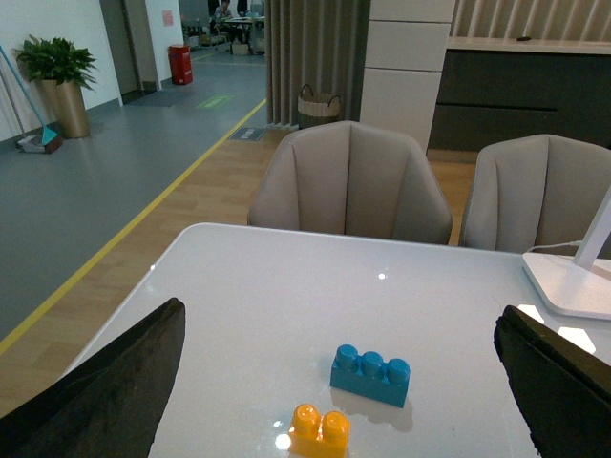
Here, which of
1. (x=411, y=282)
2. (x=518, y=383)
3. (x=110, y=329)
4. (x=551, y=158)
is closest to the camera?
(x=518, y=383)

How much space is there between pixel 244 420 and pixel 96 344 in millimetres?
259

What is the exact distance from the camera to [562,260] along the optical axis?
0.729 metres

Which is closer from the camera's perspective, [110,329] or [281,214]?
[110,329]

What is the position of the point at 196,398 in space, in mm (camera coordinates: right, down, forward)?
(-136, 205, 475)

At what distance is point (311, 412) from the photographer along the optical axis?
15.46 inches

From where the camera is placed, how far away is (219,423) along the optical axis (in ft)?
1.465

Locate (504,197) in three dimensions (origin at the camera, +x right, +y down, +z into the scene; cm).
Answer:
(44.1, -8.1, 83.7)

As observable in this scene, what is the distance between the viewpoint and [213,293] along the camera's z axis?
0.659m

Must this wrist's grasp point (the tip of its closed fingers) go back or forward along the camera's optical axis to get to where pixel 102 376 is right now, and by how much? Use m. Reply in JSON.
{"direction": "back", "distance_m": 0.033}

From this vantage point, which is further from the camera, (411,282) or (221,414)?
(411,282)

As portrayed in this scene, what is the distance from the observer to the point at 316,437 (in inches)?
15.22

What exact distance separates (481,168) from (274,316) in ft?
1.857

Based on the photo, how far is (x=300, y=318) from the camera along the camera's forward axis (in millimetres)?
609

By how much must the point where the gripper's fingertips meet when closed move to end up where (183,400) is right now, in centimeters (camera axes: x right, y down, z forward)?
(-16.0, 18.5, 37.0)

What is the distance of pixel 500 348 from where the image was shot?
0.326ft

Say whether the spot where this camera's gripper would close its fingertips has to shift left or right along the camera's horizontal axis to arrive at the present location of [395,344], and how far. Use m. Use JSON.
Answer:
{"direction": "right", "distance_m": 0.124}

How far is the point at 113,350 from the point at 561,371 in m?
0.091

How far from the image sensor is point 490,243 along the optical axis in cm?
84.6

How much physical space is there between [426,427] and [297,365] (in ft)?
0.584

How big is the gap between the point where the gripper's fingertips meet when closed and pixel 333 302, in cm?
55.2

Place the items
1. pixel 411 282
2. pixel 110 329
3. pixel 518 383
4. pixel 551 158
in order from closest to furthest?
pixel 518 383 → pixel 110 329 → pixel 411 282 → pixel 551 158

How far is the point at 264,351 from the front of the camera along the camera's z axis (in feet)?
1.786

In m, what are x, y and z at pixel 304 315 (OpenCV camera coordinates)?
(-0.001, 0.130, 0.614)

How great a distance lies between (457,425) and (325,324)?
0.747 feet

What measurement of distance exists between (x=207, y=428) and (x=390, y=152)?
643 millimetres

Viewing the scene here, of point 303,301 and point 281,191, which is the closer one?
point 303,301
